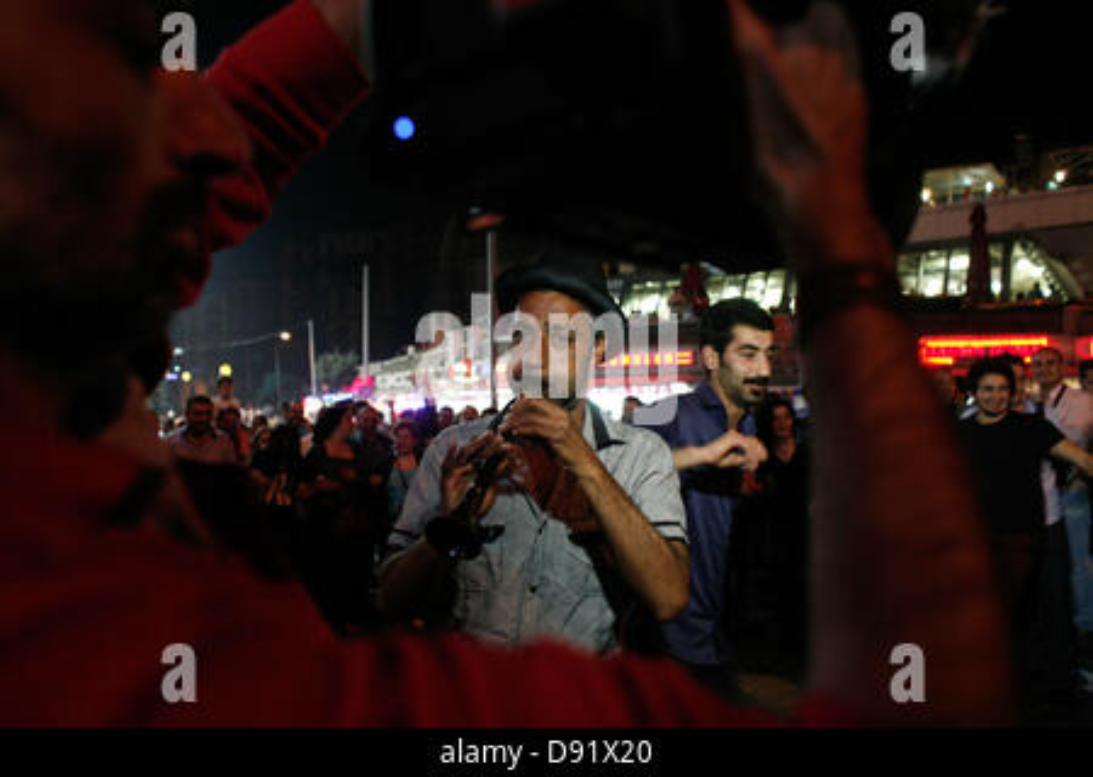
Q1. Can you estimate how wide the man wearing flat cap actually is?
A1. roughly 0.42 meters

